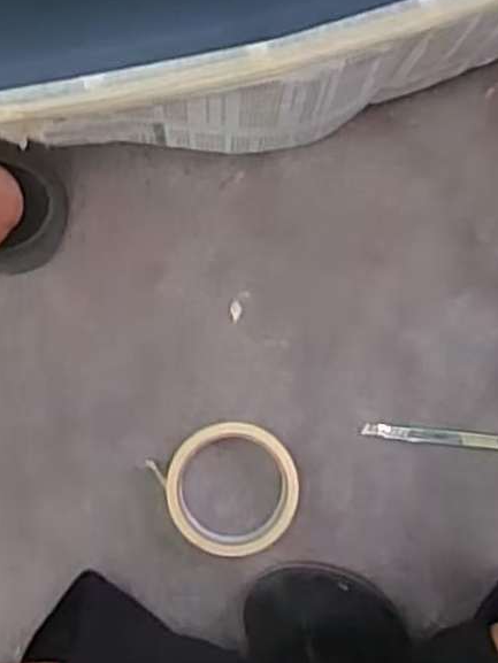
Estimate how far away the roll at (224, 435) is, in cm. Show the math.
Edges: (201, 427), (263, 553)
Actual span ≈ 10.5 cm
Apparent span = √((263 - 201)² + (553 - 427)²) = 140 px
Focal length ≈ 860 px
Distance from the camera = focal length · actual span / apparent span = 860 · 10.5 / 140 = 64.5 cm
